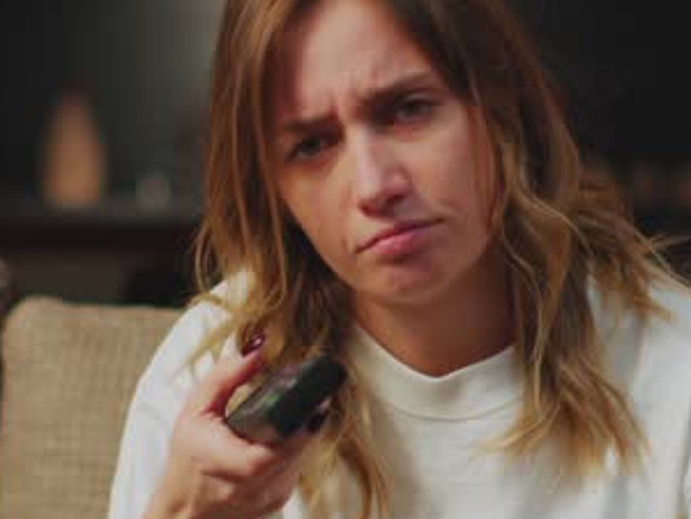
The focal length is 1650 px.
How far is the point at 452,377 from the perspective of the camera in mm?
1265

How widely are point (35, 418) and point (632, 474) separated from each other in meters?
0.59

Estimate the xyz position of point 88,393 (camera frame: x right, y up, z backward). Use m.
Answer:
(-0.24, -0.12, -1.53)

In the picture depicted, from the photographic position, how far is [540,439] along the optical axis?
4.05 feet

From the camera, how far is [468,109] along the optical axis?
121 centimetres

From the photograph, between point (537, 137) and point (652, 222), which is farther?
point (652, 222)

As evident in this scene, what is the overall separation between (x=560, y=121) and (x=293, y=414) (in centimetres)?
41

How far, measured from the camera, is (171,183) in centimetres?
466

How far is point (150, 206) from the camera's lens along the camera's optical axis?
4.07 meters

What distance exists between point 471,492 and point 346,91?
0.32 m

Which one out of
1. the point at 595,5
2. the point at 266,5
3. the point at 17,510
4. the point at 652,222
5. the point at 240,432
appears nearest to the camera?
the point at 240,432

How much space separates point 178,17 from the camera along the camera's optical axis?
4.70 m

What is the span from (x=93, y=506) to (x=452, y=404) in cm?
40

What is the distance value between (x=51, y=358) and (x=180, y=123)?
3127mm

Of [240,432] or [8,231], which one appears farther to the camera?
[8,231]

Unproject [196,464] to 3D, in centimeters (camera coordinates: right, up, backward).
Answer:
(-9, -13, -103)

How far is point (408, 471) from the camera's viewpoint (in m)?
1.26

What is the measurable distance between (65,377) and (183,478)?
53cm

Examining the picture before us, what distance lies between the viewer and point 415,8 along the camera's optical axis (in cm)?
120

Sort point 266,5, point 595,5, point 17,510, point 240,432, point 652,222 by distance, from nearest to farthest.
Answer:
point 240,432, point 266,5, point 17,510, point 652,222, point 595,5

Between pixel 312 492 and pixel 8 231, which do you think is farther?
pixel 8 231

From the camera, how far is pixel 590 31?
461 cm

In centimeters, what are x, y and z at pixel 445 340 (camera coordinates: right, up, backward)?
(8, -6, -129)
